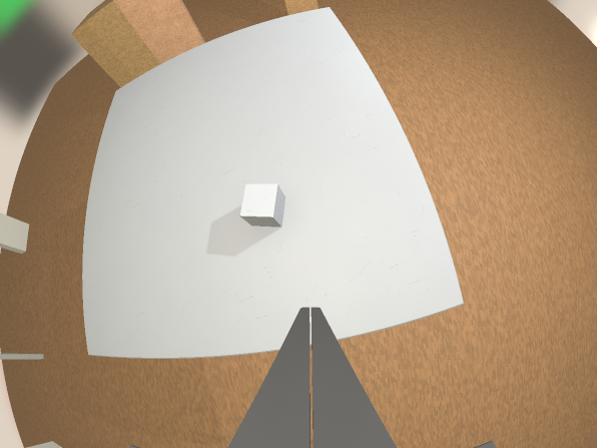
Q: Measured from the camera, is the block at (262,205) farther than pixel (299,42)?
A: No.
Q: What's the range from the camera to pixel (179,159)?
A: The depth is 17.5 inches.
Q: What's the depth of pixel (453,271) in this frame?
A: Its depth is about 11.9 inches.
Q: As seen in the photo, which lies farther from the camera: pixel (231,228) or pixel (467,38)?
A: My answer is pixel (467,38).
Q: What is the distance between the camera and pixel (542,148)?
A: Its depth is about 41.4 inches.
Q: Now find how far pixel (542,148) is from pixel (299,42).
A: Approximately 63.4 inches.
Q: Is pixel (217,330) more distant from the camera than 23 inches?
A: No.
